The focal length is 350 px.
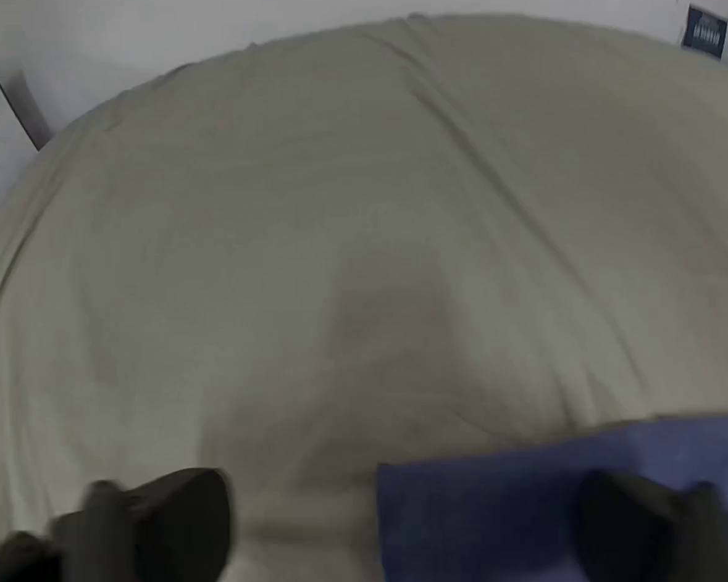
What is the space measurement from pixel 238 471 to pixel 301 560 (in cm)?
4.0

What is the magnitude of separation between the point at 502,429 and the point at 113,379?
7.13 inches

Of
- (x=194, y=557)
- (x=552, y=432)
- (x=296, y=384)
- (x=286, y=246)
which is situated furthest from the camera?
(x=286, y=246)

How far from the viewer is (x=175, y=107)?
1.289 feet

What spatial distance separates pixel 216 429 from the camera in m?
0.12

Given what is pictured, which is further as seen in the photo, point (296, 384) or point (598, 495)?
point (296, 384)

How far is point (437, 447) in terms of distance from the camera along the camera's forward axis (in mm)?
107

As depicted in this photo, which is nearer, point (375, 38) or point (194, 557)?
point (194, 557)

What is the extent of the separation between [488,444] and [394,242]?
0.10 meters

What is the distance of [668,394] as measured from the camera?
0.315 ft

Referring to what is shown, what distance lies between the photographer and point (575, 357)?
11.5 cm

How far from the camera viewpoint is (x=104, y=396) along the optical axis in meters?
0.14

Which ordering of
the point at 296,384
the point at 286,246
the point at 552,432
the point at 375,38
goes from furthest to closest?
1. the point at 375,38
2. the point at 286,246
3. the point at 296,384
4. the point at 552,432

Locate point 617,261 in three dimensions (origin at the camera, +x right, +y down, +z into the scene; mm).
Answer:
(118, -15, 136)

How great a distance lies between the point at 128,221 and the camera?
0.23 meters

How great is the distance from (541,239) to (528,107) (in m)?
0.16

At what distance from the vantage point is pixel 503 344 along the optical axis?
4.90 inches

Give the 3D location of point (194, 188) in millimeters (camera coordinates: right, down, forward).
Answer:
(-125, -76, 235)

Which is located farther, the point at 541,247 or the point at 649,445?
the point at 541,247

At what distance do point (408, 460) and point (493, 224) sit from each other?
0.380 feet

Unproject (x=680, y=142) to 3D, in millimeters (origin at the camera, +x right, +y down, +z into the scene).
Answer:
(256, -130, 192)

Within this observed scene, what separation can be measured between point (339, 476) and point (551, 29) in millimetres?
698

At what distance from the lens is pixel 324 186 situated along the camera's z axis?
0.20 metres
